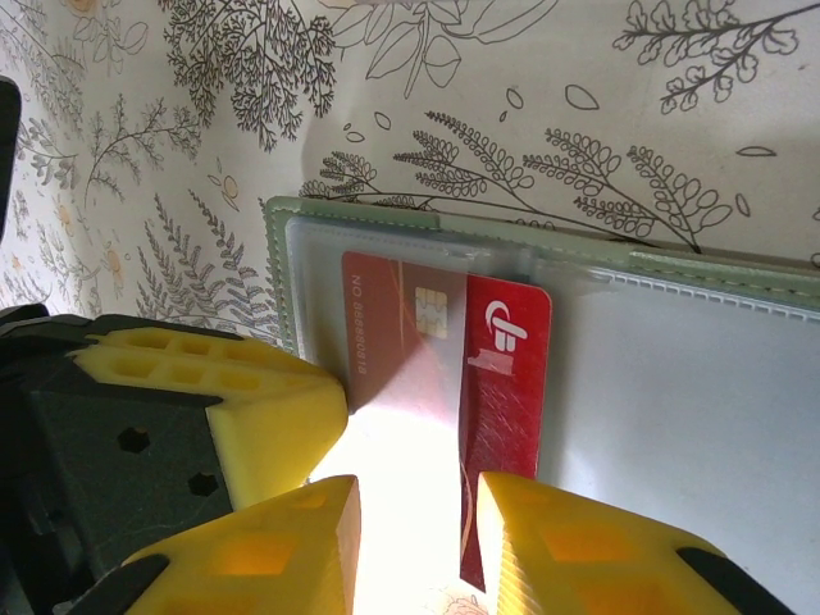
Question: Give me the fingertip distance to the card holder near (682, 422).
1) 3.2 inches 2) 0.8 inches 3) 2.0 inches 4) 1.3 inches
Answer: 3) 2.0 inches

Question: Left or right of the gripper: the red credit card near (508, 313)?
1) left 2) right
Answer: 2) right

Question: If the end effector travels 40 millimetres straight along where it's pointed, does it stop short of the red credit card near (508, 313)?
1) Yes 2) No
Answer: 2) No

